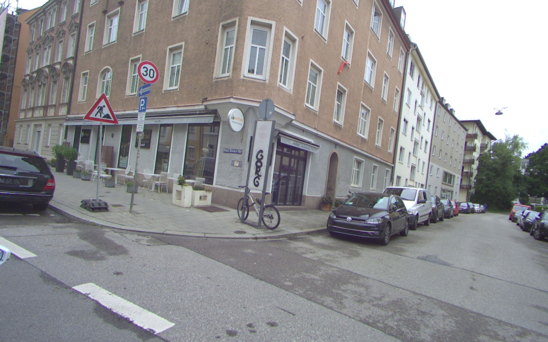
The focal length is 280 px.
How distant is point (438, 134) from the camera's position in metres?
40.8

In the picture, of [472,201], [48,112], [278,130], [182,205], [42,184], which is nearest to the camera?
[42,184]

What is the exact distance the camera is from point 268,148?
7.90 m

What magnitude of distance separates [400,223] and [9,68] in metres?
46.1

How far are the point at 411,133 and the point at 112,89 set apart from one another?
27.3 meters

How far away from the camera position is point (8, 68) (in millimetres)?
34338

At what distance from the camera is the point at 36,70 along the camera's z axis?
27616mm

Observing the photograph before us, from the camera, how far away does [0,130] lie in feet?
102

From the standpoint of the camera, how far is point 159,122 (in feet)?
43.3

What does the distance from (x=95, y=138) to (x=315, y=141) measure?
1455 cm

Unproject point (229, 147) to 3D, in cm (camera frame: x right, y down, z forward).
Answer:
(-178, -114, 1083)

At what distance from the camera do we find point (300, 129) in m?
12.9

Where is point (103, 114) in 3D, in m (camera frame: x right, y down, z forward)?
(-4.48, -1.61, 7.35)

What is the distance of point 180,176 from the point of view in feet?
39.2

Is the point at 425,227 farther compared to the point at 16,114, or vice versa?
the point at 16,114

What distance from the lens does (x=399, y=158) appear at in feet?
87.9

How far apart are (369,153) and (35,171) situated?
18074 mm

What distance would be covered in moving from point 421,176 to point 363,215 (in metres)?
32.4

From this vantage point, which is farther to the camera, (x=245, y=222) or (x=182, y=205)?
(x=182, y=205)

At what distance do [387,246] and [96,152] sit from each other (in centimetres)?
1874

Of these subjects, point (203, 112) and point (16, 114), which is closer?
point (203, 112)

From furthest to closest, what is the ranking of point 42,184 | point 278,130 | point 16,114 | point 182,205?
1. point 16,114
2. point 278,130
3. point 182,205
4. point 42,184

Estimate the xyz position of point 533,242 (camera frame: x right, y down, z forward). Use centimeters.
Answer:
(1180, 283, 1289)
